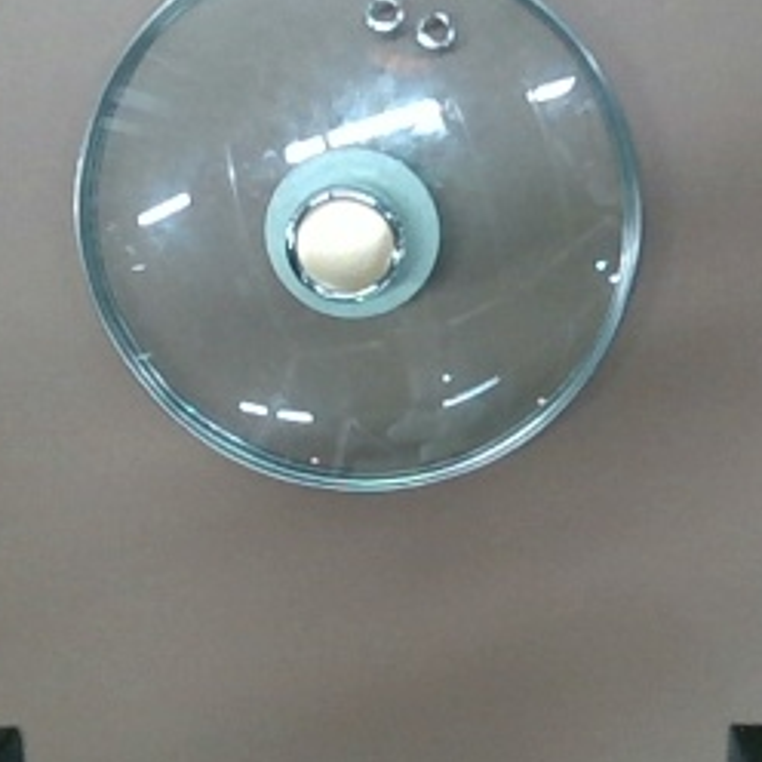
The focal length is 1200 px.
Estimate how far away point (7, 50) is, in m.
0.495
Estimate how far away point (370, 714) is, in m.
0.566
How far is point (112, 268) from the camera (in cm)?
51.6
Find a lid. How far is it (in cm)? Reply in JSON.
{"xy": [361, 213], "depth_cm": 45.3}
